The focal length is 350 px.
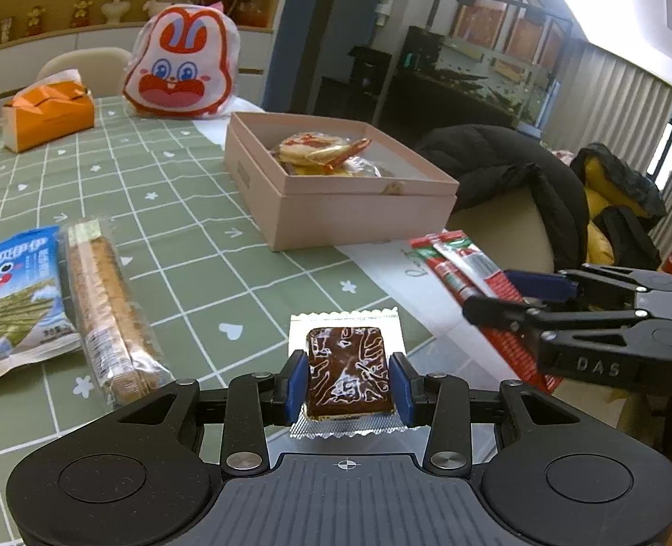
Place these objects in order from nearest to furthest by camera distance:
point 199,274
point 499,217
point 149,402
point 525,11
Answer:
1. point 149,402
2. point 199,274
3. point 499,217
4. point 525,11

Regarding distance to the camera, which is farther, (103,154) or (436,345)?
(103,154)

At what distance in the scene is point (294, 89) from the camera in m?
2.94

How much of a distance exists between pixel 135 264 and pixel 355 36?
113.18 inches

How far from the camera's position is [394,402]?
125mm

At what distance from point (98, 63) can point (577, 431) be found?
121.9cm

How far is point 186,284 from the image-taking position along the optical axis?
226 mm

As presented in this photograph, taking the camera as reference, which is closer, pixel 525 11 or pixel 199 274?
pixel 199 274

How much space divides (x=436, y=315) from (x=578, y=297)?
0.377 feet

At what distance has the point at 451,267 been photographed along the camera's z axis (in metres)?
0.21

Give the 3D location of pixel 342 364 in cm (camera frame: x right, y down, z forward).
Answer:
(0.2, 3.9, 14.6)

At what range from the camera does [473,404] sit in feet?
0.29

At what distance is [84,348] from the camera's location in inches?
5.64

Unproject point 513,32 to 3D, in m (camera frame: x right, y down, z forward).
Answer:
(1.644, -2.274, 2.357)

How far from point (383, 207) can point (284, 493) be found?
0.927 feet

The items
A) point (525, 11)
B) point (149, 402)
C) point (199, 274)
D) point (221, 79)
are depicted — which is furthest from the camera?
point (525, 11)

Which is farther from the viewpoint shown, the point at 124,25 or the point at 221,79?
the point at 124,25

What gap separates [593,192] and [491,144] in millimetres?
1556

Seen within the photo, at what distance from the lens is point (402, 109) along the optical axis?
2114mm

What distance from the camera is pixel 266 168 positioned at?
27.6 centimetres

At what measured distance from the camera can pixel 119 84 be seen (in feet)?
2.58

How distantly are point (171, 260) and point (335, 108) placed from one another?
2260 millimetres

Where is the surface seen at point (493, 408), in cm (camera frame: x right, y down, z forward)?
(4.5, 3.9, 8.7)
